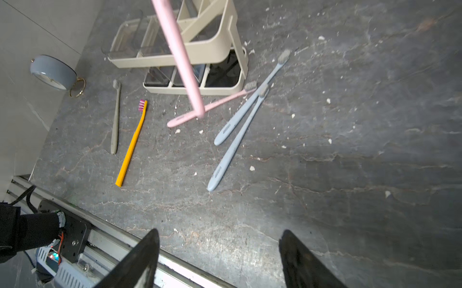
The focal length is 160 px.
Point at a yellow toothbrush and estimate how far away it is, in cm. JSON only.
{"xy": [143, 102], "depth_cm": 34.9}
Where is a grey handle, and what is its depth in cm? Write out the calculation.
Pixel: (114, 139)
Opposite edges: (113, 154), (118, 88)
Span in the image = √((118 − 113)² + (154 − 88)²) = 66 px
Real span ≈ 16.0 cm
Depth = focal length × real span / span in the image = 160 × 16.0 / 66 = 38.8 cm
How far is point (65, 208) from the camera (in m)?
0.374
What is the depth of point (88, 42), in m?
0.545
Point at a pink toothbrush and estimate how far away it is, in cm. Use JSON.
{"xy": [183, 118], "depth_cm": 30.9}
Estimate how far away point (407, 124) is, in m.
0.196
